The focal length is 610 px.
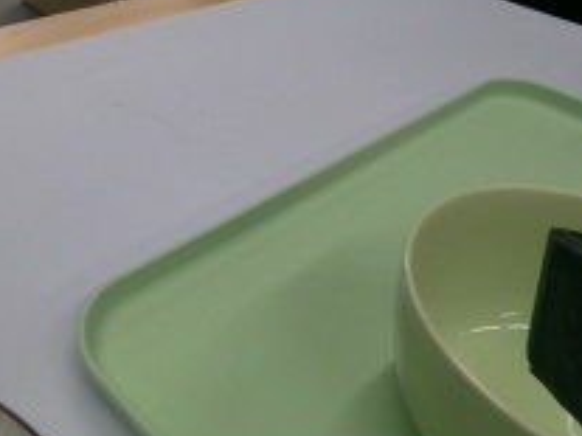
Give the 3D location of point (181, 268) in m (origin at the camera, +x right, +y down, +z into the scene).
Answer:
(-0.047, 0.022, 0.258)

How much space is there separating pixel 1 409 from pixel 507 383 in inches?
7.14

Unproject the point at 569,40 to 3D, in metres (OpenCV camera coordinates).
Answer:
(0.234, -0.152, 0.570)

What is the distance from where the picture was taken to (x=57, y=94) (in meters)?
0.361

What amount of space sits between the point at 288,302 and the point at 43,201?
0.127m

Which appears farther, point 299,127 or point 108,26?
point 108,26

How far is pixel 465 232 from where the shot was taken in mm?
238

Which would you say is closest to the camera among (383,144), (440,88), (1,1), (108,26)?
(383,144)

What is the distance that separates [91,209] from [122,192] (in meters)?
0.020

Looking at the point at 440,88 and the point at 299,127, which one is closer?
the point at 299,127

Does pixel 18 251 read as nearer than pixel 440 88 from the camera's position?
Yes

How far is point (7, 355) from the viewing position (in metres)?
0.210

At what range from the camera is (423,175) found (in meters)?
0.354

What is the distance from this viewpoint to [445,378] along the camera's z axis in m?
0.172

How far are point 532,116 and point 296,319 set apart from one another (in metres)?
0.265

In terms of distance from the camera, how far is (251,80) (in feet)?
1.374

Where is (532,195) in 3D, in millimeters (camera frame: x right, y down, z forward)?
(86, -8, 239)

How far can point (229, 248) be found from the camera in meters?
0.276

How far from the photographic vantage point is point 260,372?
22.6 cm

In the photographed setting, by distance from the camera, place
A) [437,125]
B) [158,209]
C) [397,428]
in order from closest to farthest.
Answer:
[397,428] < [158,209] < [437,125]

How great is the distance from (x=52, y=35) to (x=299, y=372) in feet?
1.196

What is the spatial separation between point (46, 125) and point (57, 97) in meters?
0.034

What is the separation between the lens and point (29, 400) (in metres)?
0.198
